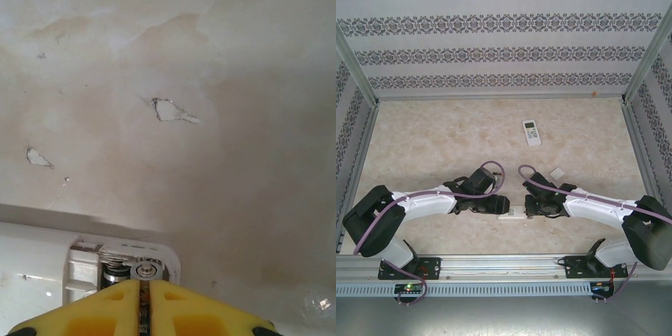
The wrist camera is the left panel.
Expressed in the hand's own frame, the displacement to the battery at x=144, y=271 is 0.0 cm left, 0.4 cm up and 0.5 cm forward.
